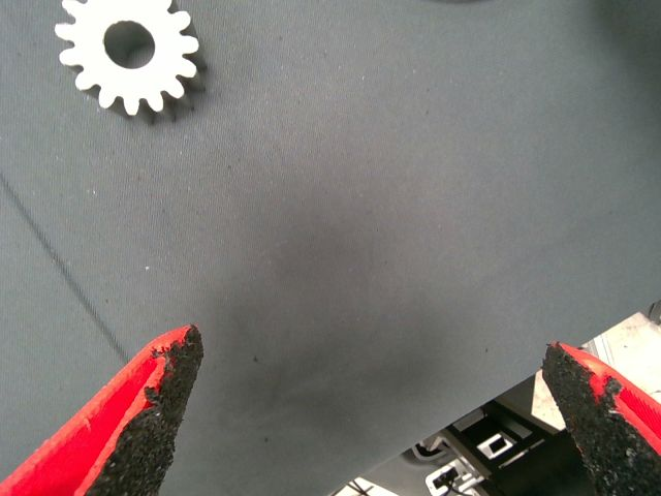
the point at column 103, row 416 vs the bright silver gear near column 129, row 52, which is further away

The bright silver gear near column 129, row 52

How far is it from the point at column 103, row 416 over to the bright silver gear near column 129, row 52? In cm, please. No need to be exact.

About 12 cm

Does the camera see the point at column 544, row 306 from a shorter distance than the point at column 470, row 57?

Nope

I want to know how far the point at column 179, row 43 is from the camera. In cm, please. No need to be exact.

About 13 cm

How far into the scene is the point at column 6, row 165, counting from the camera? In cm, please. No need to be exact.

About 14 cm

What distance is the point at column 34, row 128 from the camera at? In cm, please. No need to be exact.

About 14 cm

